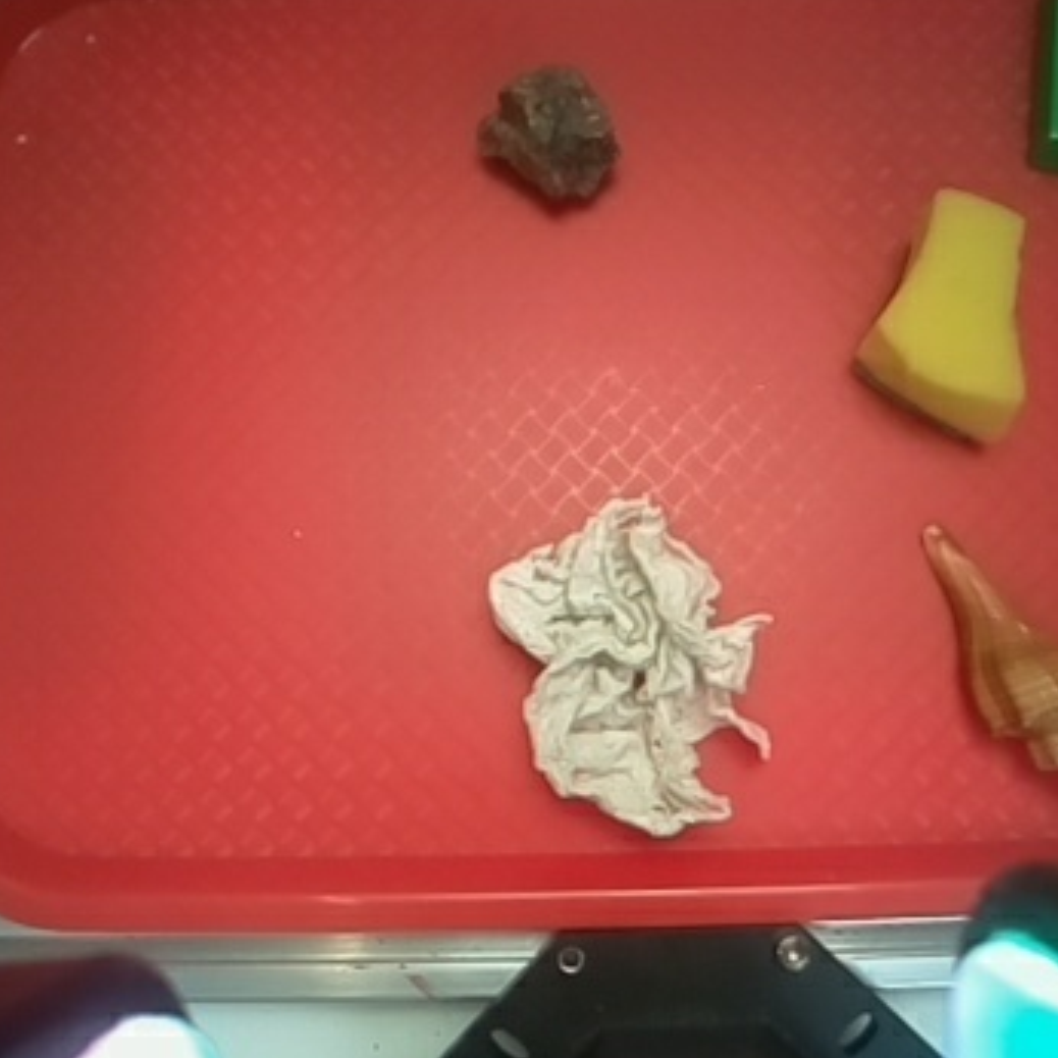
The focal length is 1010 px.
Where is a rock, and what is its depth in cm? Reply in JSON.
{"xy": [551, 129], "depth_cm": 28.9}
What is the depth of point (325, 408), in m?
0.30
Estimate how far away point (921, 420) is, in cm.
30.2
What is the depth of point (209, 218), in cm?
30.2
